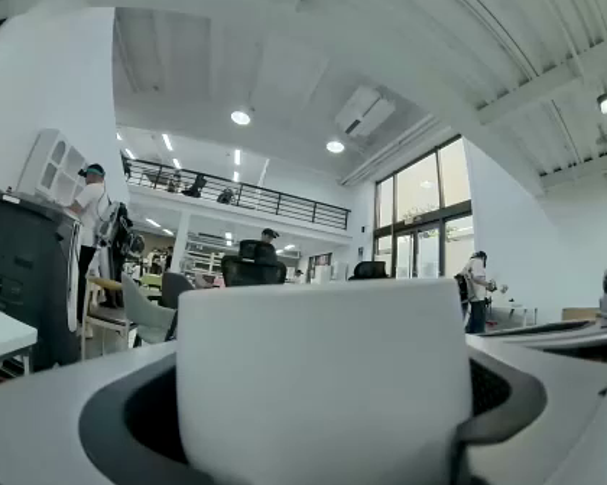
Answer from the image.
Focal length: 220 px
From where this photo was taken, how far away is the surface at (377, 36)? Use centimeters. I'd estimate 104.2 cm.
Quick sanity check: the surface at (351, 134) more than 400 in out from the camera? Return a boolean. false
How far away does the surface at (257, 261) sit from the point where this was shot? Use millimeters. Roughly 1538 mm from the viewpoint.
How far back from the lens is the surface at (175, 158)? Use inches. Its depth is about 250.5 in.
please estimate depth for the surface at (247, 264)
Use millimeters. Maybe 1587 mm.
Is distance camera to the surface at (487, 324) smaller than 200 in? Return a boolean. true
